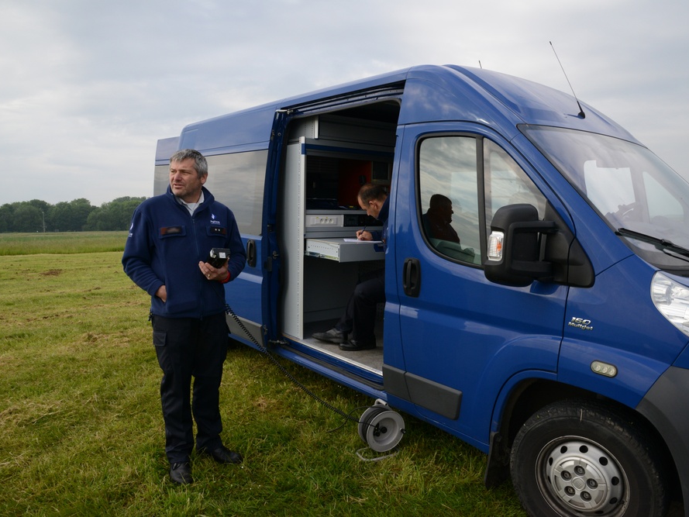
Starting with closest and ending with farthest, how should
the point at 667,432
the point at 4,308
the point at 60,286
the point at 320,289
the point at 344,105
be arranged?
the point at 667,432, the point at 344,105, the point at 320,289, the point at 4,308, the point at 60,286

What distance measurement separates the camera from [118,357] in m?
6.13

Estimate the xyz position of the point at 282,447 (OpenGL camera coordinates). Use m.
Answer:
(-0.44, -1.34, -3.80)

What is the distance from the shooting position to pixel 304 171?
15.2 ft

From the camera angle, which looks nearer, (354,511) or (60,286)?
(354,511)

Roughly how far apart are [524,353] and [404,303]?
2.96ft

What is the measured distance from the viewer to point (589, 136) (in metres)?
3.06

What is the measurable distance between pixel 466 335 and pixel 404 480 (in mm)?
1058

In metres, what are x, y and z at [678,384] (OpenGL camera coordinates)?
(1.37, -0.51, -2.16)

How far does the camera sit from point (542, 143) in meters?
2.76

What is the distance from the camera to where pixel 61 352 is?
6.37 m

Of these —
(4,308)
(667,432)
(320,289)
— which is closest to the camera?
(667,432)

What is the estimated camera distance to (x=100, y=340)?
6.92 meters

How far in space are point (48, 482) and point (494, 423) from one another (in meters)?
2.78

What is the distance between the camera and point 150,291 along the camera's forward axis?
3.18 meters

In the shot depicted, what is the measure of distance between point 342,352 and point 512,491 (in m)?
1.89

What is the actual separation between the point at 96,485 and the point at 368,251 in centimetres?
270

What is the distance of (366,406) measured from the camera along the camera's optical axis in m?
4.48

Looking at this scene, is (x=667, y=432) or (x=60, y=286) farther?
(x=60, y=286)

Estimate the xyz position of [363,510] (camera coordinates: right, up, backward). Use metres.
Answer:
(0.11, -1.43, -3.04)

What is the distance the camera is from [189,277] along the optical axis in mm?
3259

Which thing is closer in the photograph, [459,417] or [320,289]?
[459,417]

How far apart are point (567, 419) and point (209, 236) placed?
2.27 metres
